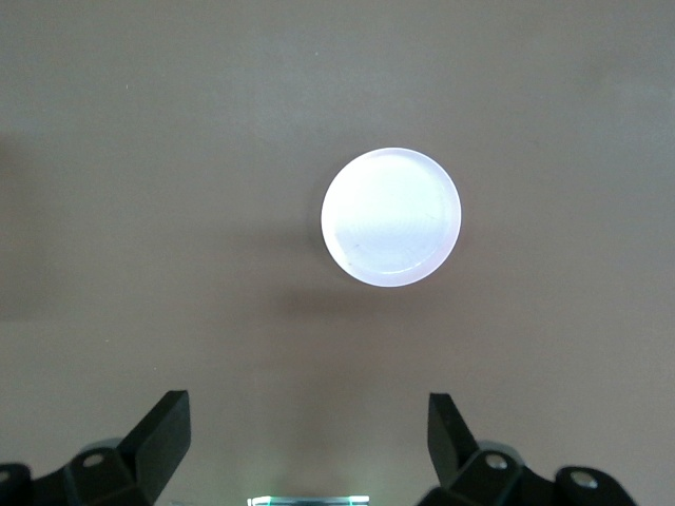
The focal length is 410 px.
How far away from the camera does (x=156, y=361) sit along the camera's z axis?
0.598 m

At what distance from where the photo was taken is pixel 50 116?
0.516 metres

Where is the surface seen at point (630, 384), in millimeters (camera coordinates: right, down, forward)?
(452, 202, 630)

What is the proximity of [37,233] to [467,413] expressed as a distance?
0.676 meters

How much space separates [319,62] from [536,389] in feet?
1.872

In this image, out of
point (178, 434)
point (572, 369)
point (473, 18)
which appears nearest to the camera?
point (178, 434)

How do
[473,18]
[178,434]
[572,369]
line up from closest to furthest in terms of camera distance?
[178,434] → [473,18] → [572,369]

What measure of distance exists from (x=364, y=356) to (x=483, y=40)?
1.498 ft

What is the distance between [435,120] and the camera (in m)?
0.532

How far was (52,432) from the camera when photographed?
2.032 feet

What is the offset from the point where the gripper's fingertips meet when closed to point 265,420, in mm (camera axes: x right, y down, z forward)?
(-104, 195, 462)

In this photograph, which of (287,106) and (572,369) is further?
(572,369)

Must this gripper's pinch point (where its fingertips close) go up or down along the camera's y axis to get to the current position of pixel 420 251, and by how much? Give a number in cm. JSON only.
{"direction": "up", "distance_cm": 6.4}

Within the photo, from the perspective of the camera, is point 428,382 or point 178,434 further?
point 428,382

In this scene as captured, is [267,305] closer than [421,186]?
No

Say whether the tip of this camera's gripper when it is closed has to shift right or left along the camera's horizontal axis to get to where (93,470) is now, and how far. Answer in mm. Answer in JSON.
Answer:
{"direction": "left", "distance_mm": 51}

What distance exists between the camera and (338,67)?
514mm

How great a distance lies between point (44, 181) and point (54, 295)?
159 mm

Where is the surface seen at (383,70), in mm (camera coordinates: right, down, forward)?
(55, -235, 516)

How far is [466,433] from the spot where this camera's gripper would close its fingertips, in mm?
66

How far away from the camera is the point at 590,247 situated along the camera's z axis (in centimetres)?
57.8

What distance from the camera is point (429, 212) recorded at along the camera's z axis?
0.554 metres

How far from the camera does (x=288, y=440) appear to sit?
63.5 cm

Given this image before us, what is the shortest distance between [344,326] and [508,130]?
1.150ft

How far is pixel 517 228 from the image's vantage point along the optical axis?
1.866 ft

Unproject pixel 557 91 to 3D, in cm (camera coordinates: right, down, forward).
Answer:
(28.4, -21.4, 52.8)

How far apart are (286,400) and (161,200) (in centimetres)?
34.1
